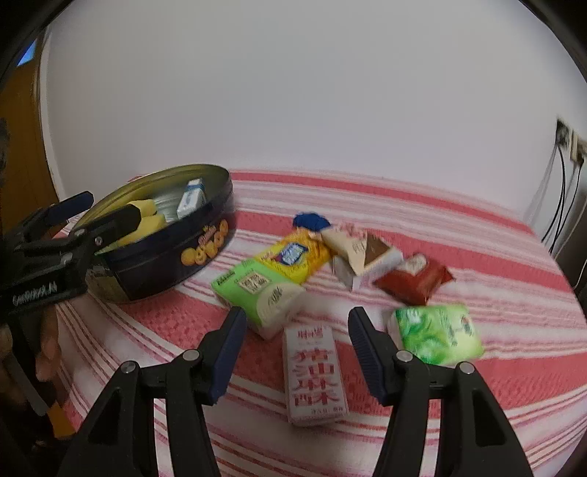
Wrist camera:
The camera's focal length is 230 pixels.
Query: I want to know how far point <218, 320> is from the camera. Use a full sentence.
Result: The camera sees point <218, 320> at a depth of 0.209 metres.
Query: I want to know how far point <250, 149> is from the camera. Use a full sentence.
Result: The camera sees point <250, 149> at a depth of 0.478 metres.
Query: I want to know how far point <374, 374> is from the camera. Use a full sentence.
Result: The camera sees point <374, 374> at a depth of 0.076 metres.
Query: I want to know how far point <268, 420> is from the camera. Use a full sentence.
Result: The camera sees point <268, 420> at a depth of 0.134 metres.
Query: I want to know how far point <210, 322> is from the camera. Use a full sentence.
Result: The camera sees point <210, 322> at a depth of 0.207 metres.
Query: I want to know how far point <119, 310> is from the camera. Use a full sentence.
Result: The camera sees point <119, 310> at a depth of 0.216 metres.
